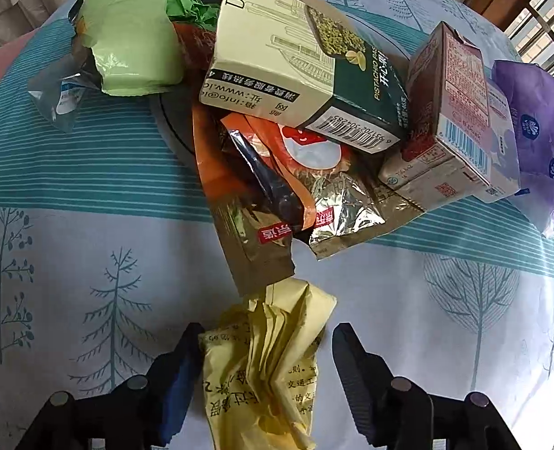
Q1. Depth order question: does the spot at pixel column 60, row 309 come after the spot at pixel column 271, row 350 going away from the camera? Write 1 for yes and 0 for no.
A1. 1

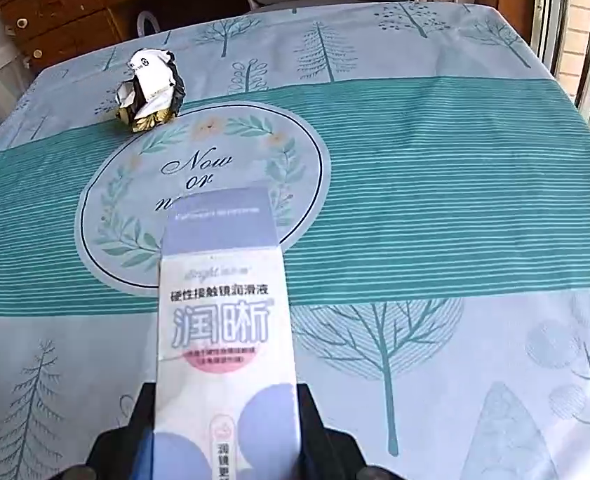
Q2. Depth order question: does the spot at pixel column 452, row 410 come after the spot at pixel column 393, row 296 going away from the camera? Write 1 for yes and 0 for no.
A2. 0

